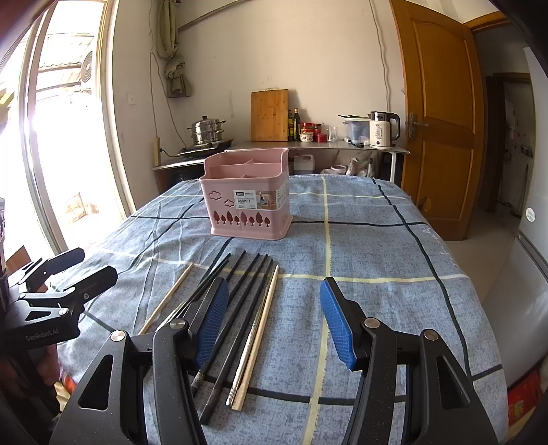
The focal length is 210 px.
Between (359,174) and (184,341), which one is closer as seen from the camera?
(184,341)

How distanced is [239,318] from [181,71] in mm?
2054

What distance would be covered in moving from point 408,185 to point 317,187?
1111 mm

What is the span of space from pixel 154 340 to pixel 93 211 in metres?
4.084

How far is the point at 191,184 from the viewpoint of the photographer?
0.711m

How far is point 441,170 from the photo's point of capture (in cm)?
114.0

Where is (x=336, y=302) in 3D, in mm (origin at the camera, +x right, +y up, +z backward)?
(31, -35, -94)

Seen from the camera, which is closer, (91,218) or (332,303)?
(332,303)

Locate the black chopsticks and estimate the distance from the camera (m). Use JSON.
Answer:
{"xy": [244, 295], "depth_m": 0.250}

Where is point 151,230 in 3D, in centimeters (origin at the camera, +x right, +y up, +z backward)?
(-27.9, -0.2, -43.0)

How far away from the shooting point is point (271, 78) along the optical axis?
1399mm

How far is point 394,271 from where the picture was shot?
25.4 cm

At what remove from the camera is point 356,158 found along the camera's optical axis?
136.1cm

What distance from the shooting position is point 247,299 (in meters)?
0.247

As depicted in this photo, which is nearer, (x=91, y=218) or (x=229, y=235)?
(x=229, y=235)

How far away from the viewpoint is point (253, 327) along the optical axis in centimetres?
20.8

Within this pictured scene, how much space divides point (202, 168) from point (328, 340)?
160.2 cm

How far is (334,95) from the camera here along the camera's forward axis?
1.371 metres

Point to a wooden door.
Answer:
(441, 113)
